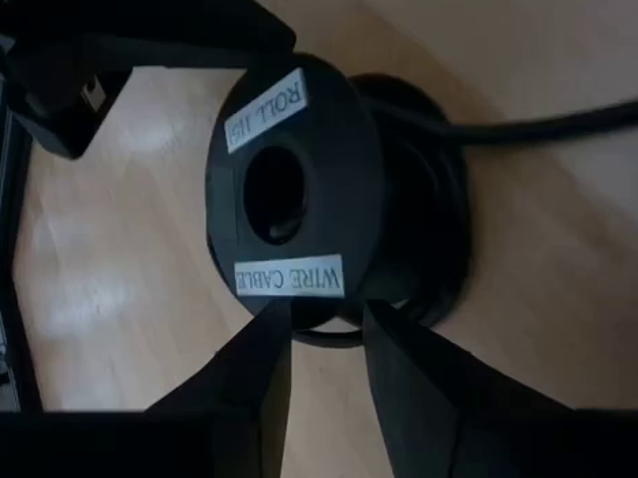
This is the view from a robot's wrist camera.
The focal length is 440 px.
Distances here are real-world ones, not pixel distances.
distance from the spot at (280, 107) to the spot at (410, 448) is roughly 82 millimetres
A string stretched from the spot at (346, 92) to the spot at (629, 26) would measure 54 millimetres.
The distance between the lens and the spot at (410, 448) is 82 millimetres.
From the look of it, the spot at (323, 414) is 148 millimetres from the camera.
